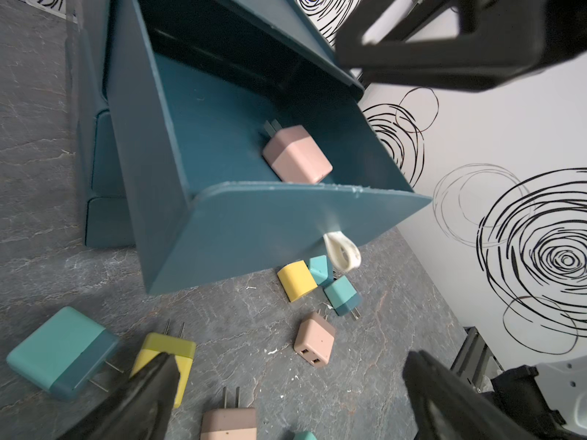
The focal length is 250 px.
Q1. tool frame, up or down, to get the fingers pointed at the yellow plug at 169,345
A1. Down.

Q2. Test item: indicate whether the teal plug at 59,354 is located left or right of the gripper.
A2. Left.

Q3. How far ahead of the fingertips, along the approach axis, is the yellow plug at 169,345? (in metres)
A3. 0.077 m.

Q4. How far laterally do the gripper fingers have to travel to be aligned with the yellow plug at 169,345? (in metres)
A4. 0.100 m to the left.

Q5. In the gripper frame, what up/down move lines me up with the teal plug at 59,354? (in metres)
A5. 0.059 m down.

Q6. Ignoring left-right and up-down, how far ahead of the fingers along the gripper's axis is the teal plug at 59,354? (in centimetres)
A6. 4.7 cm.

